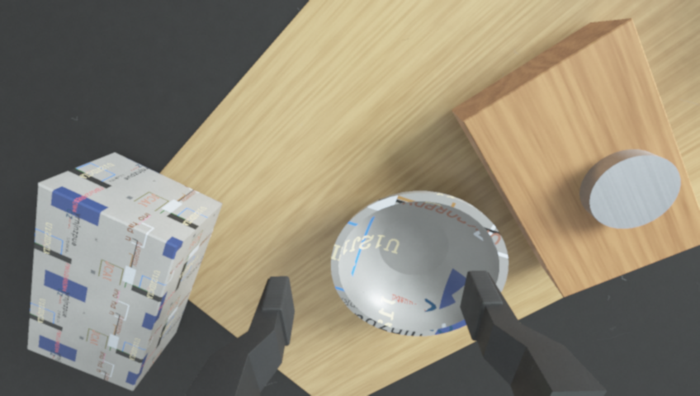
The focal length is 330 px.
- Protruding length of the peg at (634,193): 0.8 cm
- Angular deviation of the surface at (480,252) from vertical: 43 degrees
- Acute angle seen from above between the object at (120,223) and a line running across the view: 64 degrees
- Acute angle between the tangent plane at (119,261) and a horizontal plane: 0 degrees
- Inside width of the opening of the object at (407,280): 8.4 cm
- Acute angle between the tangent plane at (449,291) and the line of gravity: 48 degrees
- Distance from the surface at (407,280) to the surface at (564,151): 11.2 cm
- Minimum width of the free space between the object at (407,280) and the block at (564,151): 1.1 cm
